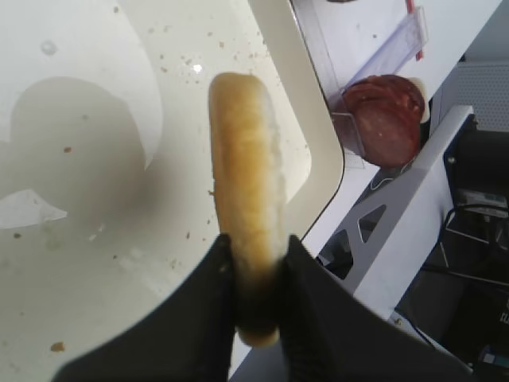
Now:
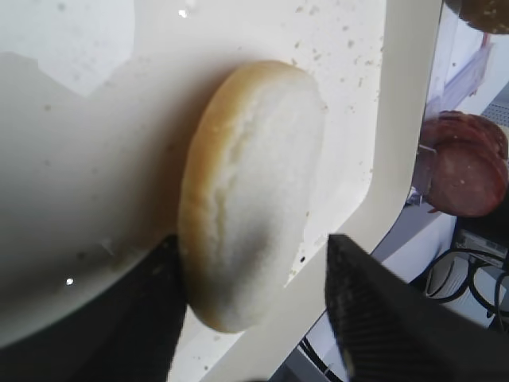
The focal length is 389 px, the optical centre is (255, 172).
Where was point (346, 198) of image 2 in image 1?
[284, 173]
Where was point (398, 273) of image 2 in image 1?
[410, 245]
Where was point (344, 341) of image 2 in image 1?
on the gripper
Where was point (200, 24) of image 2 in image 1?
[58, 60]
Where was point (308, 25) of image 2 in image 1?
[166, 40]
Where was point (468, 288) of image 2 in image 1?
[494, 248]
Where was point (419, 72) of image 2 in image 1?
[298, 51]
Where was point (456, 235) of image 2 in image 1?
[456, 197]
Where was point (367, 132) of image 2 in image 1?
[282, 112]
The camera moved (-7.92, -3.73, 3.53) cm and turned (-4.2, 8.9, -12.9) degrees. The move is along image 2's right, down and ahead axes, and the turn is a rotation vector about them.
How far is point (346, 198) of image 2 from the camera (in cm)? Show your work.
In image 1: (284, 173)
Lens distortion: small
With the camera's turn undone = (284, 173) rotated by (4.2, -8.9, 12.9) degrees = (226, 144)
Shift in x = 226 - 346 = -120 px
Pixels from centre = 226 - 255 = -29 px
Depth = (focal length * move right - pixels from centre * move ahead) / shift = (389 * (-7.92) - (-29) * 3.53) / (-120) = (-3080.88 - (-102.37)) / (-120) = -2978.51 / (-120) = 24.8 cm
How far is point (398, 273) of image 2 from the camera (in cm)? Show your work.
In image 1: (410, 245)
Lens distortion: small
With the camera's turn undone = (410, 245) rotated by (4.2, -8.9, 12.9) degrees = (327, 238)
Shift in x = 327 - 398 = -71 px
Pixels from centre = 327 - 255 = 72 px
Depth = (focal length * move right - pixels from centre * move ahead) / shift = (389 * (-7.92) - 72 * 3.53) / (-71) = (-3080.88 - 254.16) / (-71) = -3335.04 / (-71) = 47.0 cm
